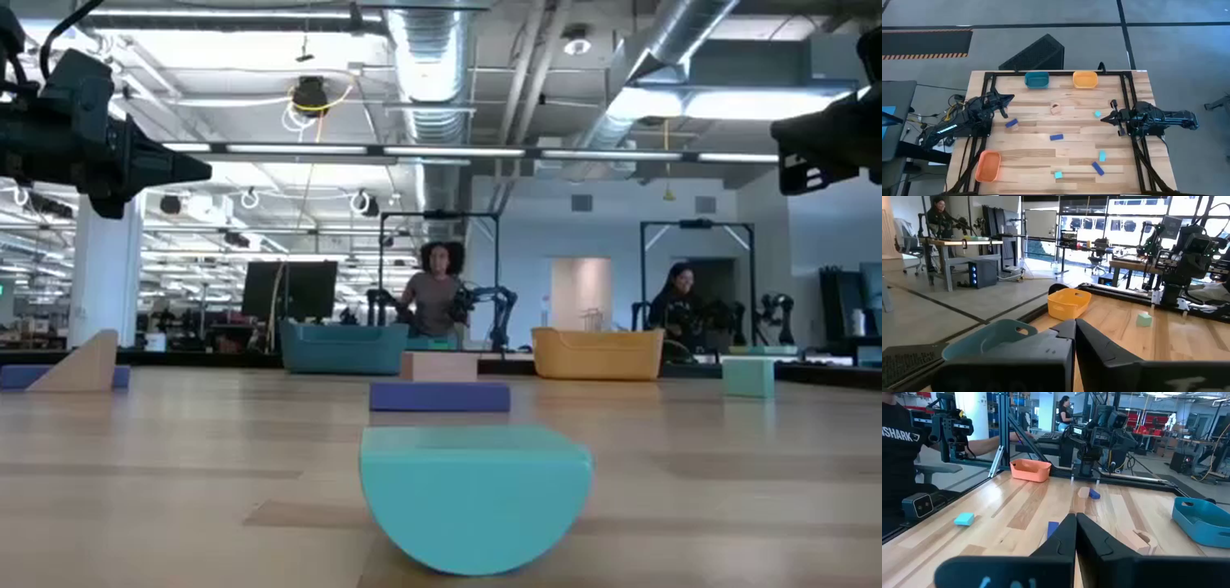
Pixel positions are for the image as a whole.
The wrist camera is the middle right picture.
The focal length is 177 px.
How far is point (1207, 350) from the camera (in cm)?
43.3
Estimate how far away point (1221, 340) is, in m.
0.483
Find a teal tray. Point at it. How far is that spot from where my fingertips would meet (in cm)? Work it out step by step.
Where the fingertips would meet: at (1074, 326), depth ≈ 11.0 cm
Teal tray: at (988, 338), depth ≈ 35.7 cm
Forward = object depth - fingertip depth = 35.7 - 11.0 = 24.7 cm
Right of the fingertips ≈ -15.1 cm
Down from the fingertips ≈ 6.9 cm
Straight-line distance = √(forward² + right² + down²) = √(24.7² + (-15.1)² + 6.9²) = 29.8 cm
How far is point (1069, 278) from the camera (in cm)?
432.8
